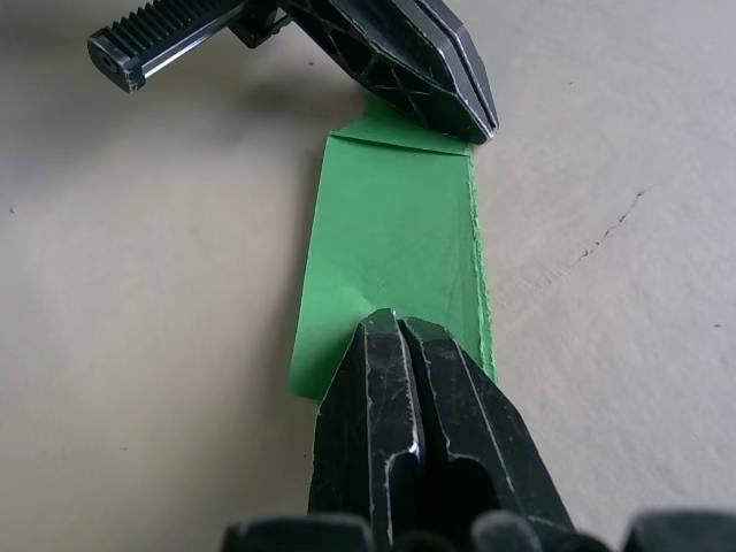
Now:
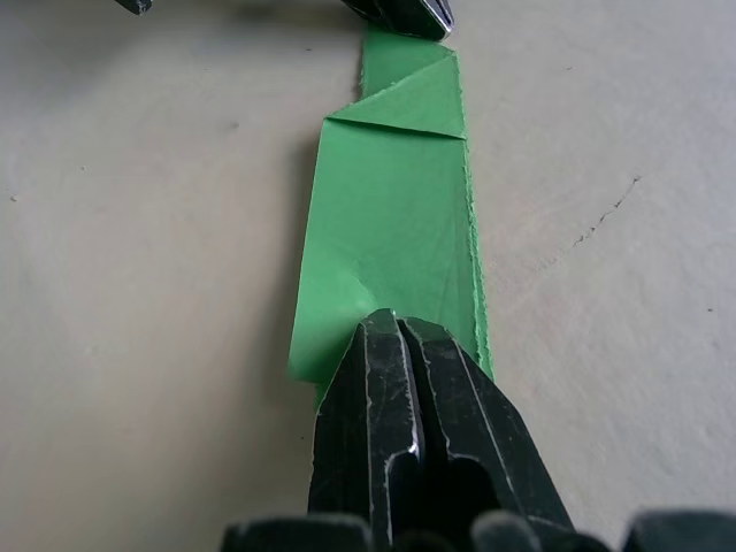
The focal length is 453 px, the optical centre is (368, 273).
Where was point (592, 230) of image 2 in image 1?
[597, 245]
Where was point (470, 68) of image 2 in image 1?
hidden
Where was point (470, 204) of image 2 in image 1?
[475, 219]
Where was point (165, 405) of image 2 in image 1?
[165, 422]
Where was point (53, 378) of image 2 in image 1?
[51, 394]
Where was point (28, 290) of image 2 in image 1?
[28, 304]
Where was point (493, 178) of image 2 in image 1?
[497, 193]
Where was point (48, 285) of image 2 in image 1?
[49, 299]
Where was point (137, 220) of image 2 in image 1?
[139, 233]
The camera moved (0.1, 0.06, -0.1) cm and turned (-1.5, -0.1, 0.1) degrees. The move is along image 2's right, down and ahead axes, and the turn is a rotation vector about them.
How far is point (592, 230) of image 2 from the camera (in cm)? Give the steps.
Same point in image 1: (597, 245)
Lens distortion: small
With the camera's turn undone = (597, 245) rotated by (1.5, 0.1, -0.1) degrees = (598, 233)
Shift in x = 598 - 592 = 6 px, too small to triangulate
Depth by eye ~ 12.1 cm
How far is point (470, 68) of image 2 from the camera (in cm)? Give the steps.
Same point in image 1: hidden, so can't triangulate
Depth by eye ~ 15.0 cm
